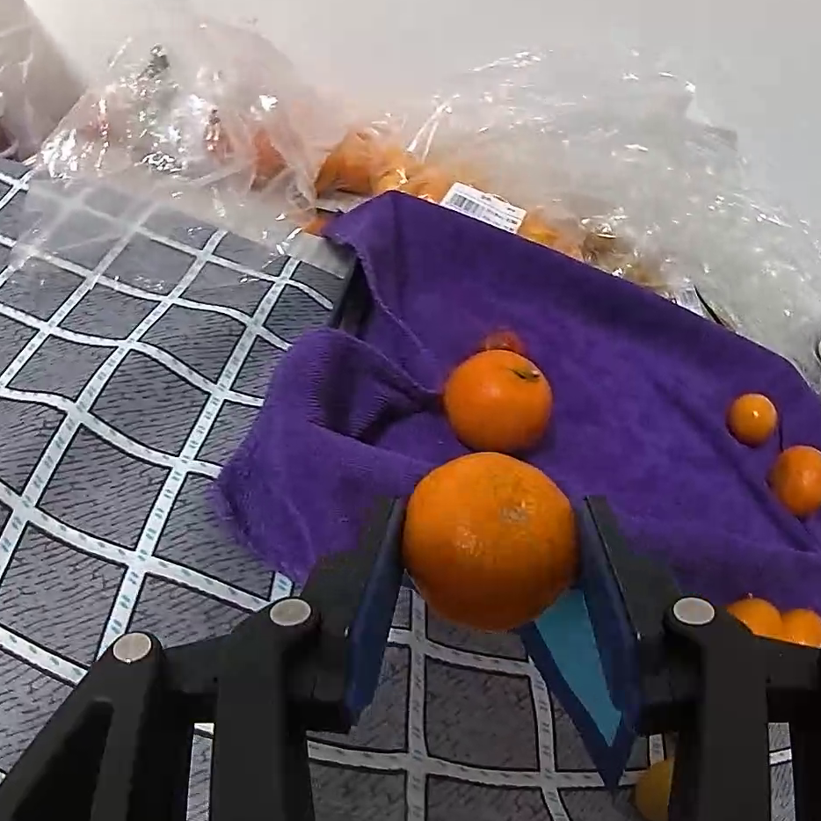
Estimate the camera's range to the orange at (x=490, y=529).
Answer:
Along the camera's viewing axis, the orange at (x=490, y=529) is 10.2 cm out.
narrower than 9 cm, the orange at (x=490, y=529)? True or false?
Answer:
True
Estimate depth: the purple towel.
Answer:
The z-distance from the camera to the purple towel is 14.3 cm.
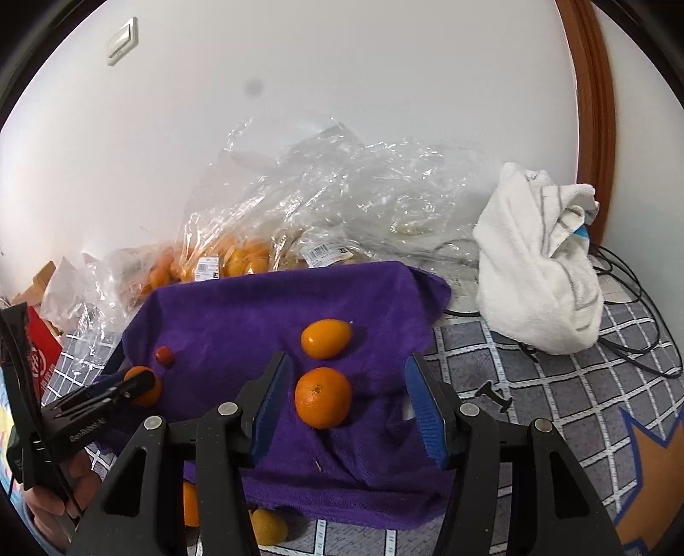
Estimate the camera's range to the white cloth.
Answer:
Along the camera's viewing axis, the white cloth is 15.4 cm out.
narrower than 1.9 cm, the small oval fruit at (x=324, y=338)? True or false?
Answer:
False
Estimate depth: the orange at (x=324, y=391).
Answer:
The z-distance from the camera to the orange at (x=324, y=391) is 15.1 cm.
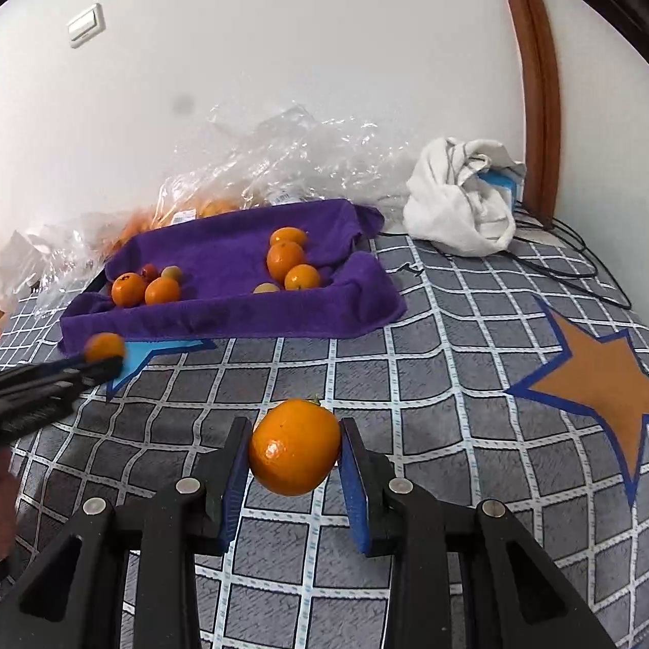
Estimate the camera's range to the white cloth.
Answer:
Along the camera's viewing axis, the white cloth is 26.0 cm out.
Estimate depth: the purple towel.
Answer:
The z-distance from the camera to the purple towel is 38.5 cm.
